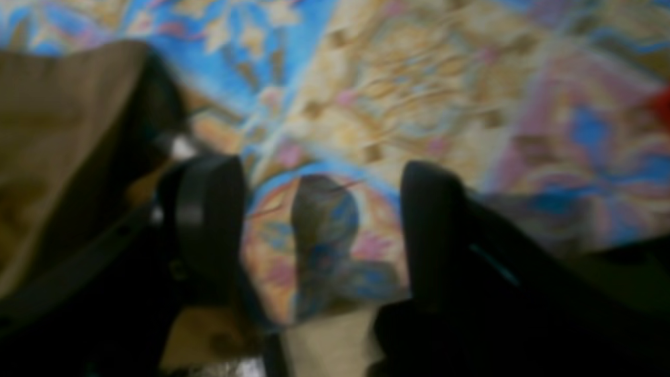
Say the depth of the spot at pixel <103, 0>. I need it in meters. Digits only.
0.165

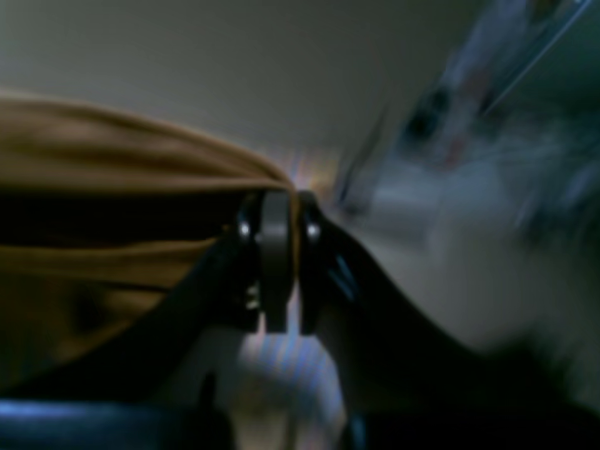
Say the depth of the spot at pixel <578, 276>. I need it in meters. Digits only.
0.610

